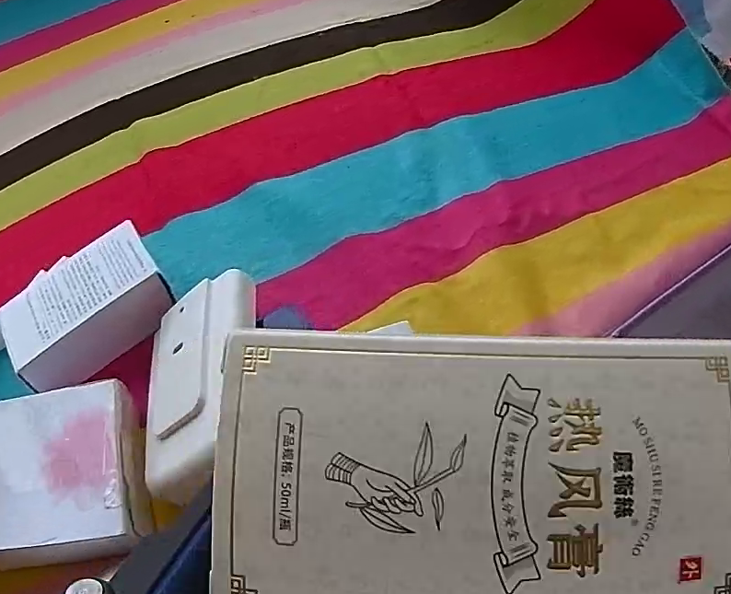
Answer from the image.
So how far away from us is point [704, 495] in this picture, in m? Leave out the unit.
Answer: 0.077
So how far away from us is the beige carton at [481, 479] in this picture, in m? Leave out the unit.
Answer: 0.084
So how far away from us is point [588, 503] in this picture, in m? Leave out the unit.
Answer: 0.080
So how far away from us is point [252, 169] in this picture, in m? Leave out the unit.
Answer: 0.331
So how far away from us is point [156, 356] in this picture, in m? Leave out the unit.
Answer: 0.238
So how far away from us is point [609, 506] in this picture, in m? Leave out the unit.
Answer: 0.079
